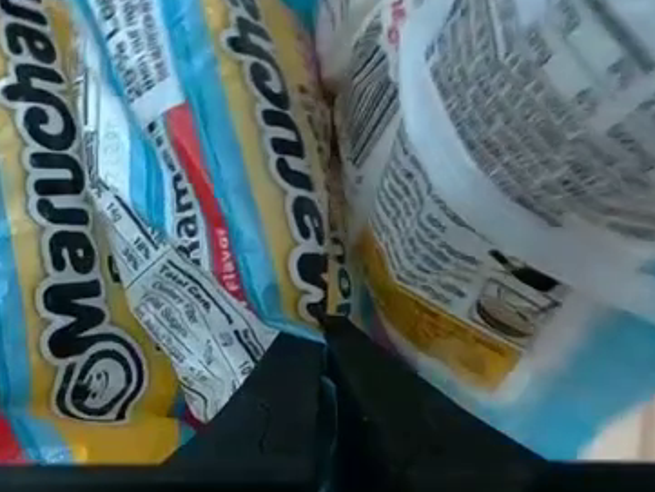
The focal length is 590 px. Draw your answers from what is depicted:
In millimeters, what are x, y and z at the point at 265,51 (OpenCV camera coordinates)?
(-12, -36, 108)

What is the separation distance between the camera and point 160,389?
4.54 inches

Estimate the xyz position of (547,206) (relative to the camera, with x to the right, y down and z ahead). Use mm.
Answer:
(29, -5, 81)

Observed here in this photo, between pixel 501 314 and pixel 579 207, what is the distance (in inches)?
0.96

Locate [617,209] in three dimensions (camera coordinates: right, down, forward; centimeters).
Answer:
(3.6, -0.5, 7.7)

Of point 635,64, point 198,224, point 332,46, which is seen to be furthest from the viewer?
point 332,46

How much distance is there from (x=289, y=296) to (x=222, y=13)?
0.170 feet

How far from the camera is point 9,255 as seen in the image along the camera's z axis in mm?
103

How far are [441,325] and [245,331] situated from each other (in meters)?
0.034

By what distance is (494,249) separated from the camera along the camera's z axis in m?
0.090

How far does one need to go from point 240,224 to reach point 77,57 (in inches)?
2.02

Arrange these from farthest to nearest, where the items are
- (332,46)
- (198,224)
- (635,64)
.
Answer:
(332,46) > (198,224) > (635,64)

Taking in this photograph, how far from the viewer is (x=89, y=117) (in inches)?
4.28

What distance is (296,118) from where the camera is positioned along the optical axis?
0.108 m

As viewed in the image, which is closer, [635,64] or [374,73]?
[635,64]

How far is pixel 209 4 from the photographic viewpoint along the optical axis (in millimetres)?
102

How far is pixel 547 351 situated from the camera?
0.098 meters

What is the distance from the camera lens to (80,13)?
0.351ft

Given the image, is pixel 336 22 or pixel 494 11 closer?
pixel 494 11

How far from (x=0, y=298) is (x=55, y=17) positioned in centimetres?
5.9

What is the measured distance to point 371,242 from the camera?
10.9cm

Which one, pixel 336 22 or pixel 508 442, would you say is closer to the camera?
pixel 508 442

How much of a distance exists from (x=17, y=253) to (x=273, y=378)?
0.191ft
